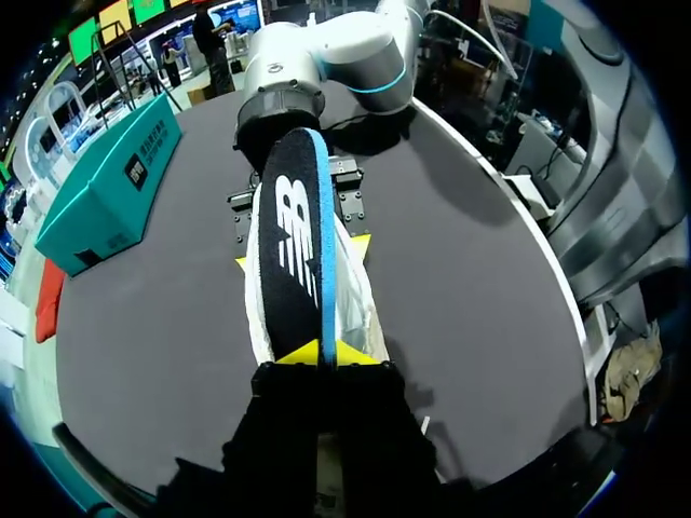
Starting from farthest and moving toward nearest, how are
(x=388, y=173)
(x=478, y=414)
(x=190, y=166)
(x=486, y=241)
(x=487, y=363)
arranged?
(x=190, y=166) → (x=388, y=173) → (x=486, y=241) → (x=487, y=363) → (x=478, y=414)

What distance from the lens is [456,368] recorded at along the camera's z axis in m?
0.186

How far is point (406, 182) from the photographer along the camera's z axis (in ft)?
1.010

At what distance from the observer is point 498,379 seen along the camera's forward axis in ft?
0.569

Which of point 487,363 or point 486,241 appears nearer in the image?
point 487,363

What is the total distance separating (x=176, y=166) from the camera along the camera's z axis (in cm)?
36.1

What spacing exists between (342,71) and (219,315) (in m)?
0.329

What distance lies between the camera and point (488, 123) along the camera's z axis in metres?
1.595

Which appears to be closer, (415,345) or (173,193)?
(415,345)

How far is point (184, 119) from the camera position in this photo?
0.505 m

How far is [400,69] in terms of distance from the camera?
0.724ft

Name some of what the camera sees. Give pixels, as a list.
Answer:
- insole (293, 237)

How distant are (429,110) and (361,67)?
36.1 cm

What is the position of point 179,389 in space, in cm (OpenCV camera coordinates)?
(-17.3, 14.3, 17.4)

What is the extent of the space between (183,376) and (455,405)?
28.3cm

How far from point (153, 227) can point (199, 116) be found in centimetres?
44.5

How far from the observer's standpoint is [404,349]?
20.0 centimetres

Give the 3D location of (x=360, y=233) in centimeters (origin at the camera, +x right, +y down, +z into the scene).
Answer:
(1.9, -2.1, 19.6)
